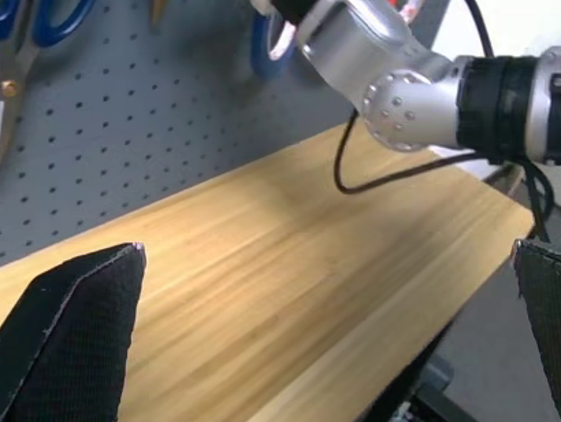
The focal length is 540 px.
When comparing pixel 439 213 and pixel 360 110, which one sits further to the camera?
pixel 439 213

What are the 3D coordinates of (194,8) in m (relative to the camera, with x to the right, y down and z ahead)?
(-0.069, -0.164, 0.438)

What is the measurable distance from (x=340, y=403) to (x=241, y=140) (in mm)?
308

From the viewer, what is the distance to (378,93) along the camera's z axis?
0.351 meters

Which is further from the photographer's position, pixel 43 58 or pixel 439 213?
pixel 439 213

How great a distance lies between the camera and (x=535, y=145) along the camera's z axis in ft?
1.023

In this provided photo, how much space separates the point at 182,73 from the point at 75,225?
0.166 metres

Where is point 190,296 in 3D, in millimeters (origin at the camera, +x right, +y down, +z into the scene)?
(-77, 74, 464)

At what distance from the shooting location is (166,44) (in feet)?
1.439

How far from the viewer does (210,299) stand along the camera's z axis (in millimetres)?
467

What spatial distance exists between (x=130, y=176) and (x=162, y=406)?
21.6 cm

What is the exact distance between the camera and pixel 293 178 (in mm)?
634

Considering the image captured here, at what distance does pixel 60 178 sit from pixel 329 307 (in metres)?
0.256

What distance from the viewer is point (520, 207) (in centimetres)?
71.0

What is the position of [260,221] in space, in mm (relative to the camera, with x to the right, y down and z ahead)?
(-20, 11, 562)

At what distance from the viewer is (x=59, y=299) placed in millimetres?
73

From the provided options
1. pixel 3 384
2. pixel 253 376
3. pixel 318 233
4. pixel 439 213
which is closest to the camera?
pixel 3 384

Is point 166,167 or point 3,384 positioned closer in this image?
point 3,384

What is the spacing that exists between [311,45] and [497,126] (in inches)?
5.21

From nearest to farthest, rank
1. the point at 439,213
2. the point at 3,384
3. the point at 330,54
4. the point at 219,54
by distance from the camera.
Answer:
the point at 3,384 → the point at 330,54 → the point at 219,54 → the point at 439,213

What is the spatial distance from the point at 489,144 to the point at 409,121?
5.1 cm

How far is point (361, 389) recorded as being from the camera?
1.416 ft

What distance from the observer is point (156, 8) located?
15.98 inches
